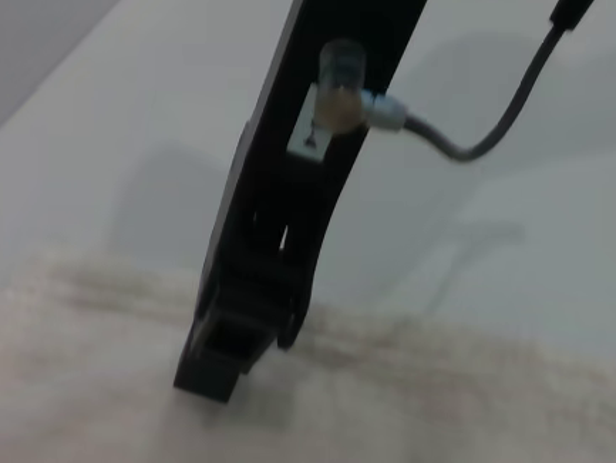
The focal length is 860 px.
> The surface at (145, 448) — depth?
26.1 centimeters, roughly.
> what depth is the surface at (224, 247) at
Somewhere near 20.5 centimeters.
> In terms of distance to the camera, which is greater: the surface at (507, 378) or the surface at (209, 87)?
That would be the surface at (209, 87).
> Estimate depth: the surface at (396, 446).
About 24.3 centimeters from the camera.
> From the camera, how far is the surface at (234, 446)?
Estimated at 25.5 centimeters.
